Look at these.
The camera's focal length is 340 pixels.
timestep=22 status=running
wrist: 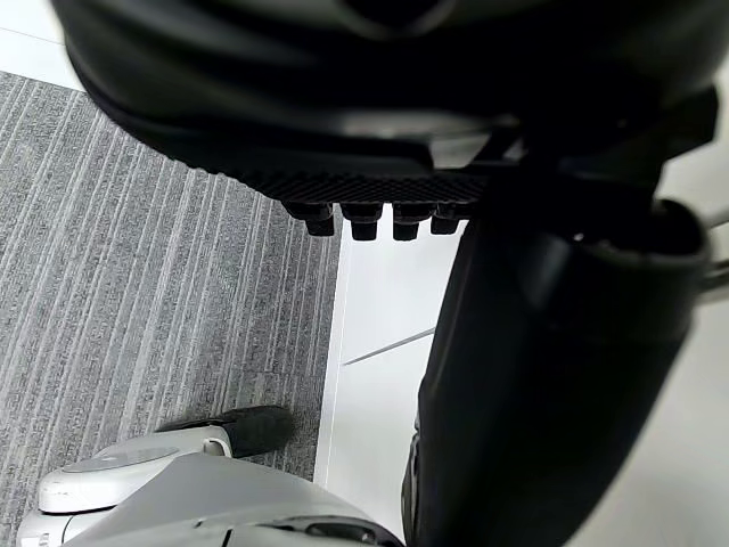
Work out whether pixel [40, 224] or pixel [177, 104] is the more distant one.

Pixel [40, 224]

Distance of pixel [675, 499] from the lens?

4.4 in

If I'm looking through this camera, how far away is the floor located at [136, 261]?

22.2 in

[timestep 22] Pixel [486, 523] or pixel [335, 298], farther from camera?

Pixel [335, 298]

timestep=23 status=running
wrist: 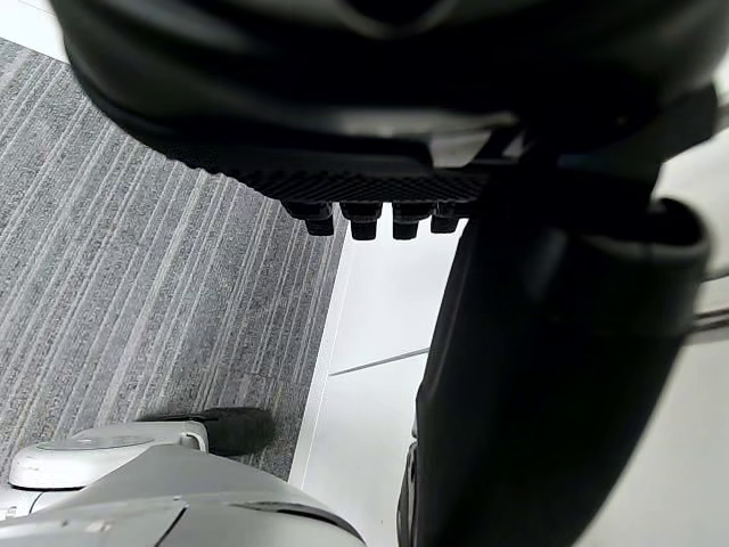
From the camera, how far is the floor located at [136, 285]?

21.8 in

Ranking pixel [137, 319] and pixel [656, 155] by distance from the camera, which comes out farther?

Pixel [137, 319]

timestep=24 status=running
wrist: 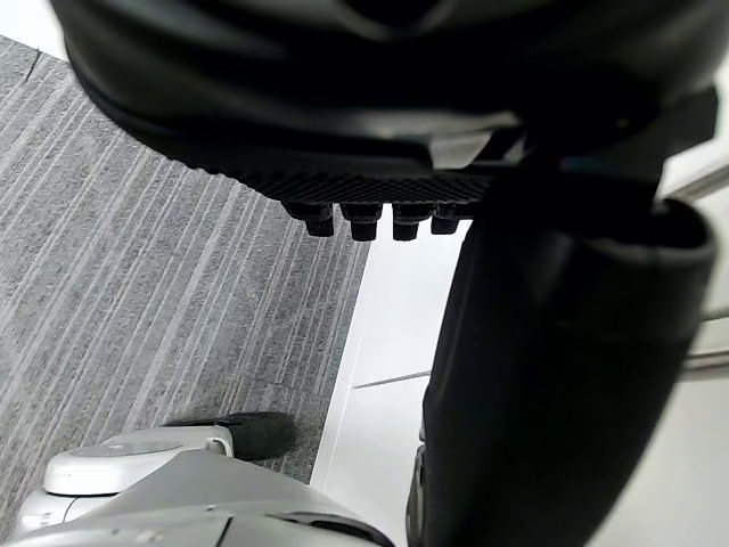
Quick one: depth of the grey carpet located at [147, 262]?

22.6 in

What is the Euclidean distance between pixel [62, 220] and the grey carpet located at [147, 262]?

5.4 in

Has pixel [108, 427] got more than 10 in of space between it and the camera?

Yes

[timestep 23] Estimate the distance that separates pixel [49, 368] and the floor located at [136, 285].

6.2 in

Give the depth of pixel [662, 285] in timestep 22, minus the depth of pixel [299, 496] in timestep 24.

-4.6 in

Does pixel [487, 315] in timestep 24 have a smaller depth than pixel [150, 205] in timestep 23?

Yes

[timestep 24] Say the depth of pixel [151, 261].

22.7 in

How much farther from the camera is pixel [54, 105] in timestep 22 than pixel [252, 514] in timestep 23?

18.4 in

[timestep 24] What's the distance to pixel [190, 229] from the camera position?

24.2 in

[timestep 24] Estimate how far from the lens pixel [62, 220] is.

21.3 in

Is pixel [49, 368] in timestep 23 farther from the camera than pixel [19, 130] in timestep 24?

No

